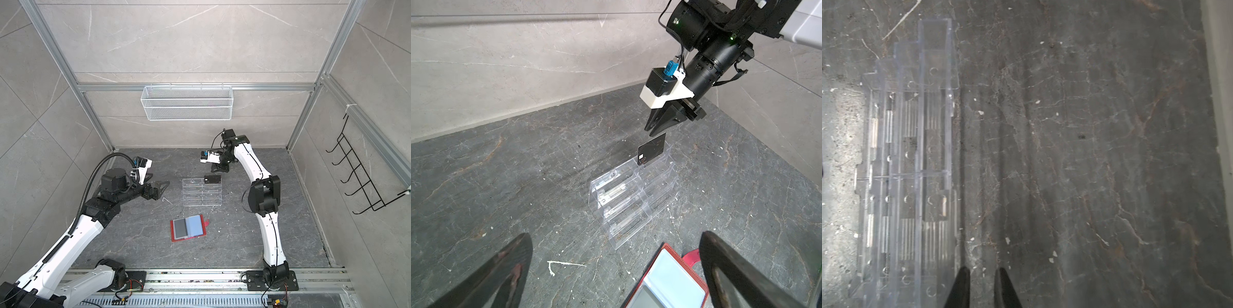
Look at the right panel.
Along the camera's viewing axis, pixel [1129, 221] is 259 mm out.
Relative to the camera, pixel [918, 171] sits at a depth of 203 mm.
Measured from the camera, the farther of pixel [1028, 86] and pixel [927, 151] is pixel [1028, 86].
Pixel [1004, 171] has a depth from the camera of 229 mm.
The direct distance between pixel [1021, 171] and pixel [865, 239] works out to 180 mm.
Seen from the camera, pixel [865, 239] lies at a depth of 179 mm.
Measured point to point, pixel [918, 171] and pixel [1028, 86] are 158 mm apart.
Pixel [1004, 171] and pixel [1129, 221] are 153 mm apart.
